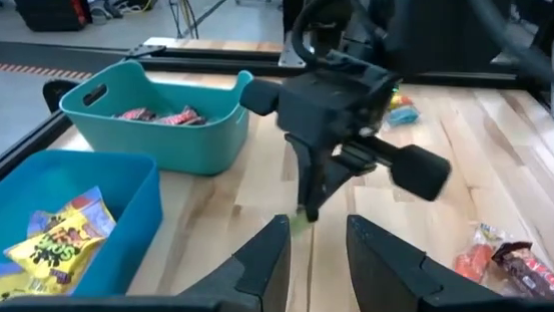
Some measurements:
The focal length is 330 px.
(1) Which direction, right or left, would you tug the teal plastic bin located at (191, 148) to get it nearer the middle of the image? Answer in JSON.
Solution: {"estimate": "right"}
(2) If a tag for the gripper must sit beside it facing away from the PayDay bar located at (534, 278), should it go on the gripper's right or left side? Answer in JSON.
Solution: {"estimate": "left"}
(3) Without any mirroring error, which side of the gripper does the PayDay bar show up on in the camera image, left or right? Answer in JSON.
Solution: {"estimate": "right"}
